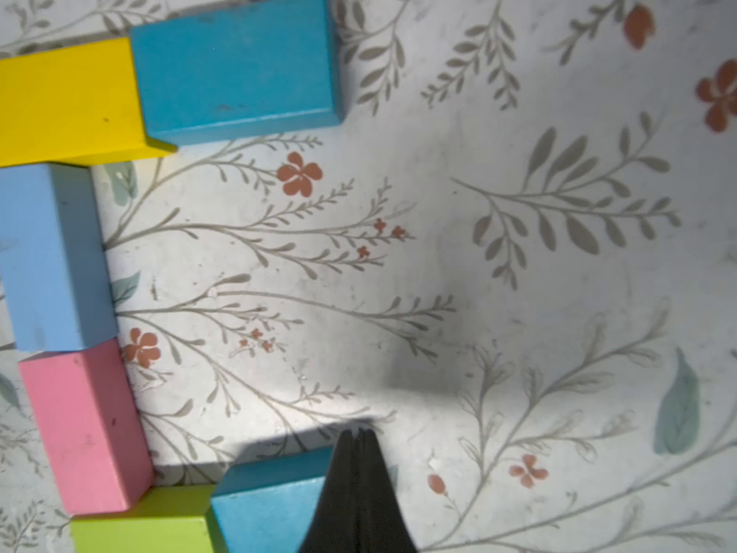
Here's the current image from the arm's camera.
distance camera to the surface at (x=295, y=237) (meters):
0.109
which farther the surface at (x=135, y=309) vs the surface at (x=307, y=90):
surface at (x=135, y=309)
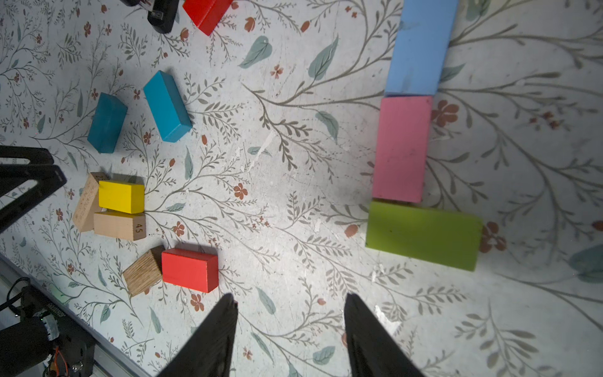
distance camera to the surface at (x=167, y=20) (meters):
0.213
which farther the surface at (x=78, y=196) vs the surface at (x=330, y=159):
surface at (x=78, y=196)
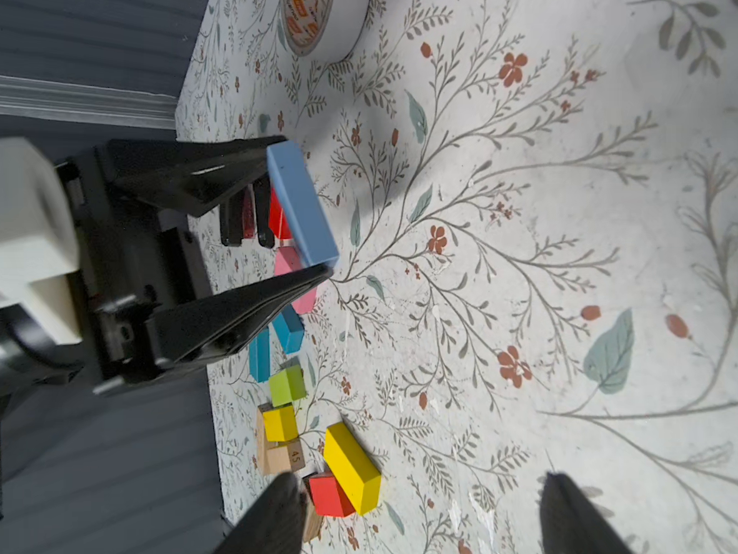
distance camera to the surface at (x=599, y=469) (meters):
0.161
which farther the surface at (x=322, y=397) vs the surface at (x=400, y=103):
surface at (x=322, y=397)
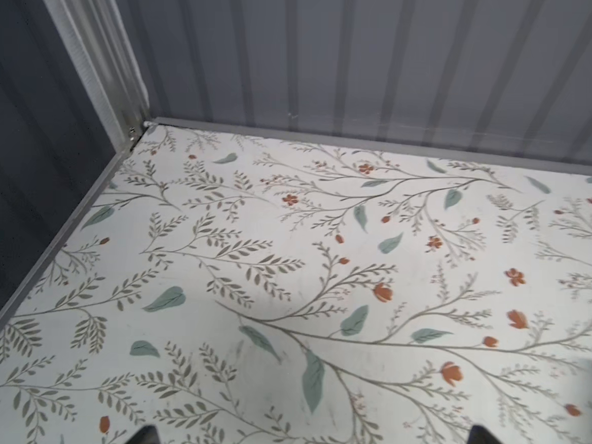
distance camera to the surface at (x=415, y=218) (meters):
0.324
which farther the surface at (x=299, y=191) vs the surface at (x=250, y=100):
surface at (x=250, y=100)
